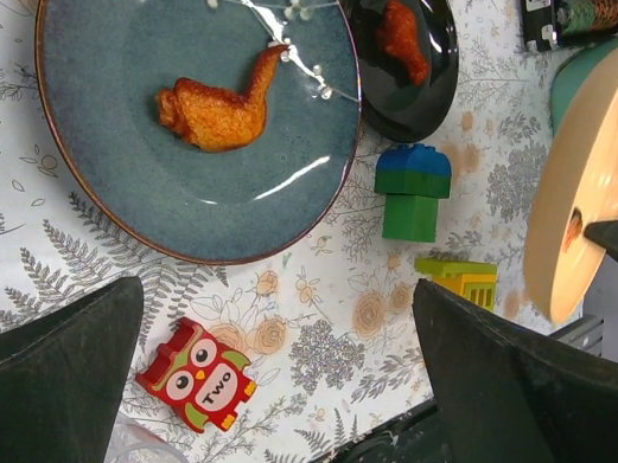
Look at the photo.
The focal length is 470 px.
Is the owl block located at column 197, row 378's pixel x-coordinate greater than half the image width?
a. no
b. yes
a.
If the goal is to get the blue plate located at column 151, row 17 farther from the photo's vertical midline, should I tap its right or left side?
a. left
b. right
b.
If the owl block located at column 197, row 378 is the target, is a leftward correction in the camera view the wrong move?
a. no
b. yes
a.
